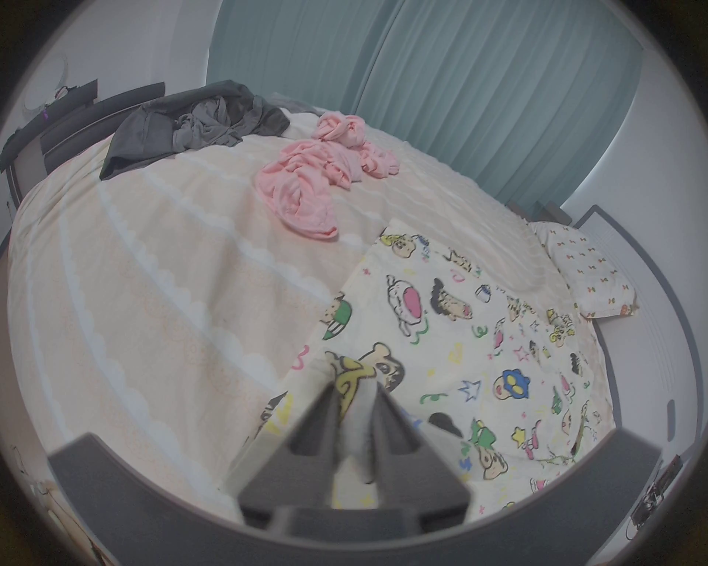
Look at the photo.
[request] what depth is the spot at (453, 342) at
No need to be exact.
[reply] 16 cm
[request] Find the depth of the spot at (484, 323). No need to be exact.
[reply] 19 cm
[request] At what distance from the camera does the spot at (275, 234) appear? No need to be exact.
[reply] 19 cm
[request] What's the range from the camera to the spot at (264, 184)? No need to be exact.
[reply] 21 cm
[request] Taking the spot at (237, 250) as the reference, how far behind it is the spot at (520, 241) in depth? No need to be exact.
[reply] 38 cm
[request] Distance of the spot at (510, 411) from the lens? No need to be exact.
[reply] 14 cm
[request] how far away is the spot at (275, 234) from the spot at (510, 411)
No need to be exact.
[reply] 30 cm
